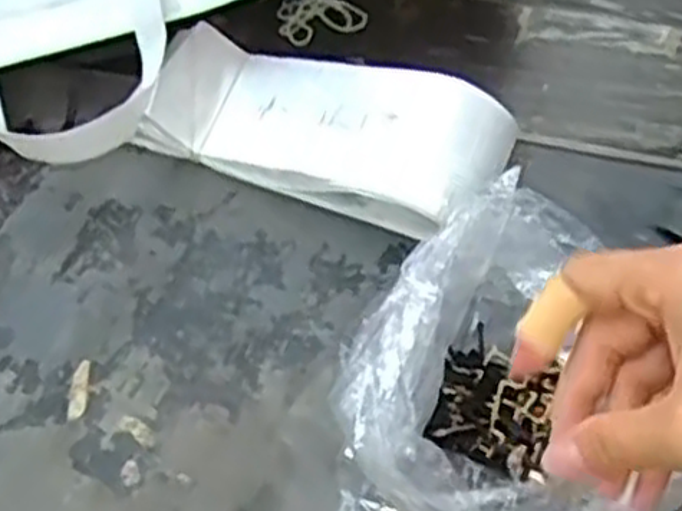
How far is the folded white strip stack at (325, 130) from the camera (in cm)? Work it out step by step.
Endpoints: (163, 59), (502, 171)
True span ≈ 18.6 cm
Span in pixels = sqrt((502 - 163)^2 + (171 - 59)^2) = 357 px
Focal length ≈ 960 px
Distance from the camera = focal length * true span / span in pixels = 960 * 18.6 / 357 = 50.0 cm
